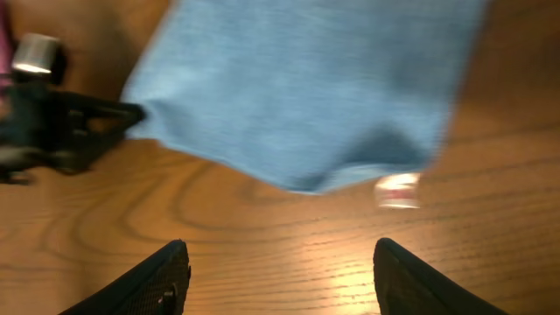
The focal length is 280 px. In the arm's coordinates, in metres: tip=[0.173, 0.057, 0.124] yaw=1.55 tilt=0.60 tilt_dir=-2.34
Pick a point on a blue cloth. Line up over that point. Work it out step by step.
Blue cloth: pixel (296, 88)
Spot straight below the gripper: (359, 196)
Offset right in the image ~ -0.053 m
Offset up in the image ~ 0.086 m
Image right, in the arm's axes = (cos(yaw), sin(yaw)) = (cos(1.55), sin(1.55)) = (0.021, 1.000)
Image up, in the arm's axes = (-sin(yaw), cos(yaw)) = (-1.000, 0.021)
Move = offset right * image right + offset up * image up = -0.053 * (0.021, 1.000) + 0.086 * (-1.000, 0.021) = (-0.087, -0.051) m
Goal = tip + move = (0.173, 0.057) + (-0.087, -0.051) = (0.086, 0.006) m
Length of the move = sqrt((-0.087)**2 + (-0.051)**2) = 0.101 m
Lined up already (within 0.02 m)? 0.101 >= 0.02, so no
